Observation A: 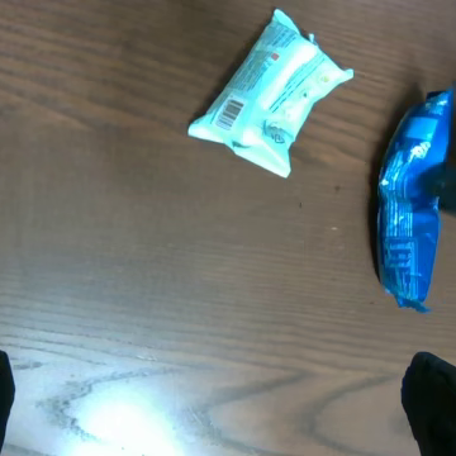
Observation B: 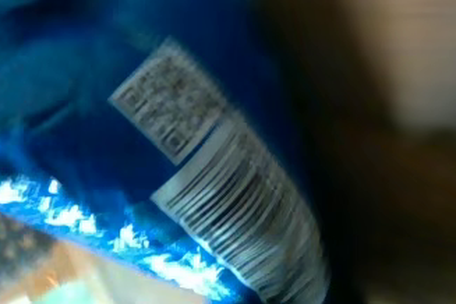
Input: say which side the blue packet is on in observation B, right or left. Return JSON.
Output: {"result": "left"}
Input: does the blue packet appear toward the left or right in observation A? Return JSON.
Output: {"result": "right"}
